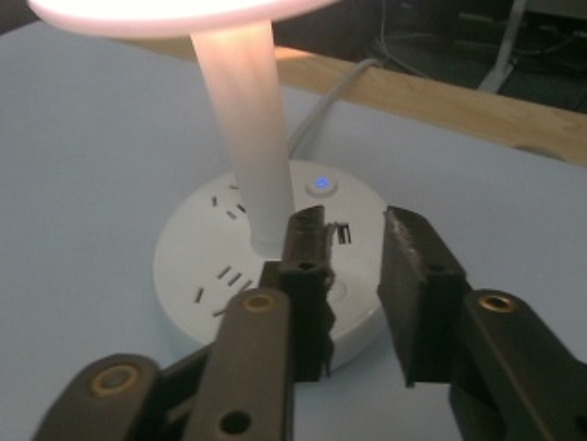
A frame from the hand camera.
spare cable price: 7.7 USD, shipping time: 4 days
> Say the depth of the small blue light at (321,184).
approximately 20.8 centimeters
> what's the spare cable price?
The spare cable price is 7.7 USD.
> Checking: how far is the surface at (481,201) from my camera right now?
approximately 23.4 centimeters
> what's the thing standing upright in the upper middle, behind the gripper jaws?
It's a lit lamp on a round white base with outlet slots.
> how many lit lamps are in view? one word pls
One
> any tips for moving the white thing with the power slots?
Unplug it first and keep the gripper metal out of the slots.
